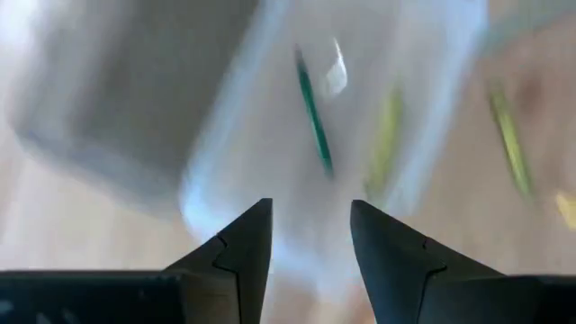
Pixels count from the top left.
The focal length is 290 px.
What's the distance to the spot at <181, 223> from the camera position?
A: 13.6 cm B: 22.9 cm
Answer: B
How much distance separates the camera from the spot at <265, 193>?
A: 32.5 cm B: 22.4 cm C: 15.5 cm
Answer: B
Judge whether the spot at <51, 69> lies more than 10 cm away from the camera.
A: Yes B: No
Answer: A
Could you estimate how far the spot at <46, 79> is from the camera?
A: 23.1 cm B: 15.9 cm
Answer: A
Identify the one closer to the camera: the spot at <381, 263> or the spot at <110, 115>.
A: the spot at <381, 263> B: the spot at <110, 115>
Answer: A
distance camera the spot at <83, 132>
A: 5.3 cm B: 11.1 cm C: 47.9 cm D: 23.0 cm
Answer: D
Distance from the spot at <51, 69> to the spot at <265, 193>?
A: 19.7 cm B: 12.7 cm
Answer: A
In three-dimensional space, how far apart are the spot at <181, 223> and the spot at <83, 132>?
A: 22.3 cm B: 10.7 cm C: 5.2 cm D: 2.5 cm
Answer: B
